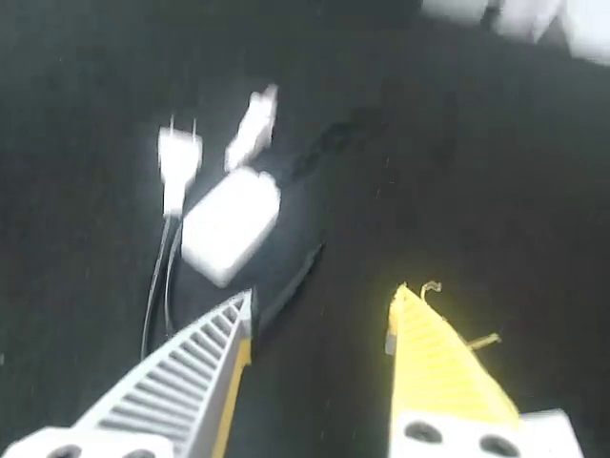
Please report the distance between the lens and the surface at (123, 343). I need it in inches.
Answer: 7.6 in or so.
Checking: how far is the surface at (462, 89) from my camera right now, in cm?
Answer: Roughly 34.8 cm.
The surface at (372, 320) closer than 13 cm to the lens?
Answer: No.
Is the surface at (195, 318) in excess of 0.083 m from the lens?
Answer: Yes.
